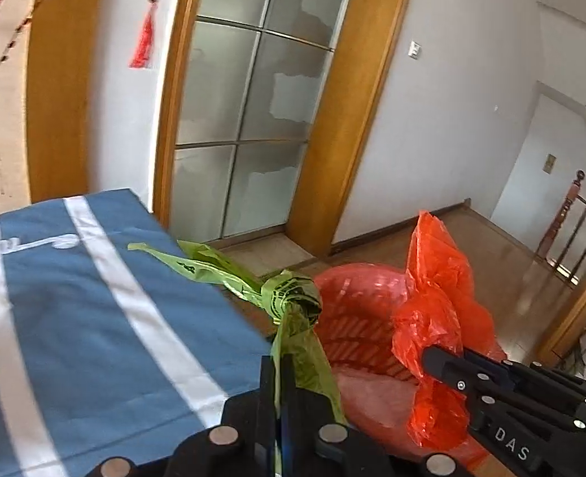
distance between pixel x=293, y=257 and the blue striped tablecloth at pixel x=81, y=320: 158.9 cm
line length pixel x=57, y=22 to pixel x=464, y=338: 87.6 cm
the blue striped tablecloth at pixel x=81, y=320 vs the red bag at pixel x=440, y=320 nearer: the red bag
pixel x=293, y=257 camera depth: 183.1 cm
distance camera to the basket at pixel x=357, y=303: 47.4 cm
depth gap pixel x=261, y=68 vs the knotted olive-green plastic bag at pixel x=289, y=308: 119.5 cm
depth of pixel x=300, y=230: 191.9 cm
